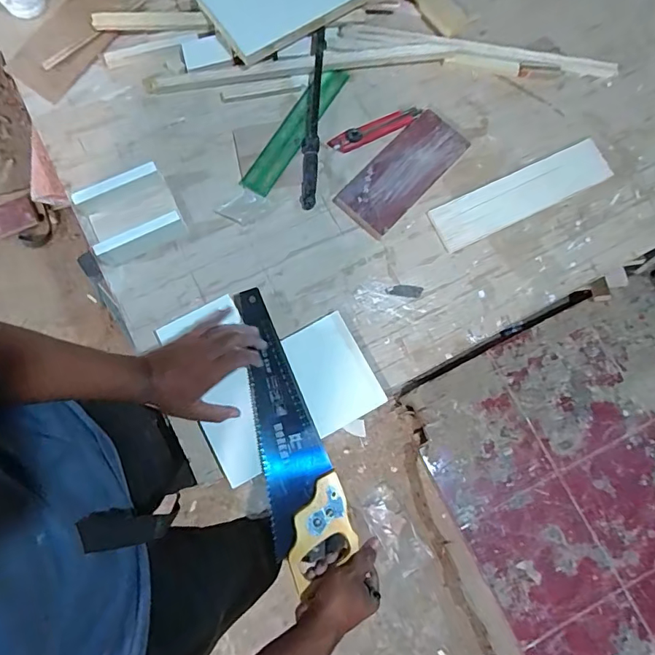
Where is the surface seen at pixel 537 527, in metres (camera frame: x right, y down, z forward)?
(0.534, 0.510, 1.168)

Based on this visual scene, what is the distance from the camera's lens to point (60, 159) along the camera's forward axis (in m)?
0.712

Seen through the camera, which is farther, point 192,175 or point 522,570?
point 522,570

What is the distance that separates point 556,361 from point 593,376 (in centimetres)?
10.9

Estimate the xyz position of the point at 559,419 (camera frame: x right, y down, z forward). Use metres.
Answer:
(0.623, 0.248, 1.235)

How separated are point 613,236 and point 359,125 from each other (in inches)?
16.99

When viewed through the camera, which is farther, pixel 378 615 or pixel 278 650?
pixel 378 615

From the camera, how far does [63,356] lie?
43.7 centimetres

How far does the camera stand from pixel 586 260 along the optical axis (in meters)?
0.698

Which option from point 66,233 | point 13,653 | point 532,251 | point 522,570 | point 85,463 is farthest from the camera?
point 66,233

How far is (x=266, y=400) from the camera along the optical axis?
62.2 cm

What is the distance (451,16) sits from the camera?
0.762m

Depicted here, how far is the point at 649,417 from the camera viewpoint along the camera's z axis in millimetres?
1253

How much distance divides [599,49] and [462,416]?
2.765ft

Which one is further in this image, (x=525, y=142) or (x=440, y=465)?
(x=440, y=465)

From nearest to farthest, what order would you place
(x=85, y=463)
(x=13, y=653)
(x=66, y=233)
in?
(x=13, y=653) → (x=85, y=463) → (x=66, y=233)

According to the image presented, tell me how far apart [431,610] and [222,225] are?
3.688 ft

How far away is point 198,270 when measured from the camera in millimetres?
681

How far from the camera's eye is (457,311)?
0.673 metres

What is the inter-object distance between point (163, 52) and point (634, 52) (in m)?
0.778

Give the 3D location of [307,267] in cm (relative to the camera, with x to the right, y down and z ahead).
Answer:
(-3.0, -9.0, 68.6)

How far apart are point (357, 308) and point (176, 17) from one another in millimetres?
565

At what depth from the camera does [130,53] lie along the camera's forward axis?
0.743 meters
